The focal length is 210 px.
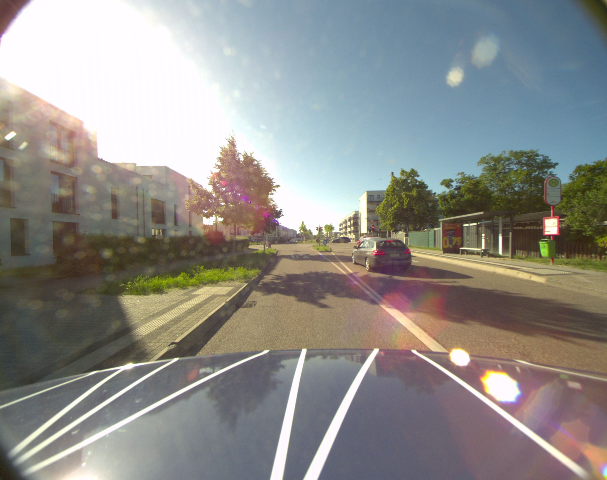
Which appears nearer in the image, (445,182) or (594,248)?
(594,248)

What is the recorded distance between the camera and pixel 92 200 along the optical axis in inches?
566

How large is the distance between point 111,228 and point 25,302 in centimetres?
1317

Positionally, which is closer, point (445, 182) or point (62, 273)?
point (62, 273)

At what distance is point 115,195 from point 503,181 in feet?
149

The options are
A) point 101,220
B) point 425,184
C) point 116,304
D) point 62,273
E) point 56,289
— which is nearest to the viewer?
point 116,304

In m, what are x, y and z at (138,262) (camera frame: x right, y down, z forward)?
(-8.21, 0.97, 10.55)

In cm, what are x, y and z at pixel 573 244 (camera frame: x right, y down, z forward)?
(1142, 8, 904)

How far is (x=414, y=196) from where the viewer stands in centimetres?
2777

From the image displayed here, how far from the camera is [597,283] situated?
604cm

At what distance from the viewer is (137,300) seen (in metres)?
5.39

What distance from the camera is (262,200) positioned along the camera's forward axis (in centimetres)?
1129

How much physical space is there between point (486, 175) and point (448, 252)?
91.0ft

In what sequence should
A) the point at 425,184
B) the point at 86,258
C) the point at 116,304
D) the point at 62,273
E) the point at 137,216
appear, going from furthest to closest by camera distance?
the point at 425,184
the point at 137,216
the point at 62,273
the point at 86,258
the point at 116,304

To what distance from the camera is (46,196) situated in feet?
38.7

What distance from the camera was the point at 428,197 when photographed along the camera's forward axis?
30650 mm

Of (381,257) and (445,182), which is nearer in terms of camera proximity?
(381,257)

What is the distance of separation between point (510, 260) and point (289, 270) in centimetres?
1132

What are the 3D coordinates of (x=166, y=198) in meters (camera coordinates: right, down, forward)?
(-14.44, -4.54, 22.26)

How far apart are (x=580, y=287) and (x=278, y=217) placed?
2024 cm

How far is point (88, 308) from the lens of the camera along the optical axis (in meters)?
4.83

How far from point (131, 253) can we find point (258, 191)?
6.87 meters

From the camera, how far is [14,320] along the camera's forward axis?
13.3ft
